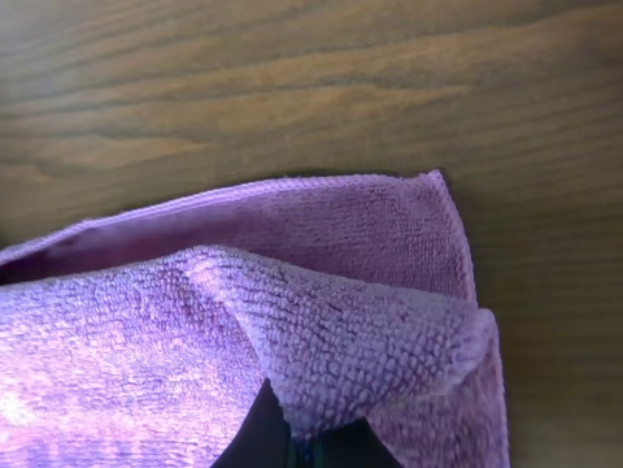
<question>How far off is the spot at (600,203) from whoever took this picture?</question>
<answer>The camera is 12.5 cm from the spot at (600,203).</answer>
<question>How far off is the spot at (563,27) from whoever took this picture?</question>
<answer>The camera is 13.7 cm from the spot at (563,27).</answer>
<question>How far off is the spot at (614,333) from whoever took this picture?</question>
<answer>The camera is 11.8 cm from the spot at (614,333).</answer>
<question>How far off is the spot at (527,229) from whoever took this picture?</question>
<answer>The camera is 13.0 cm from the spot at (527,229).</answer>
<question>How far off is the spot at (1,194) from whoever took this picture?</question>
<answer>The camera is 21.9 cm from the spot at (1,194).</answer>
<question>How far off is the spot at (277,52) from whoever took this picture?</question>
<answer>The camera is 17.4 cm from the spot at (277,52).</answer>
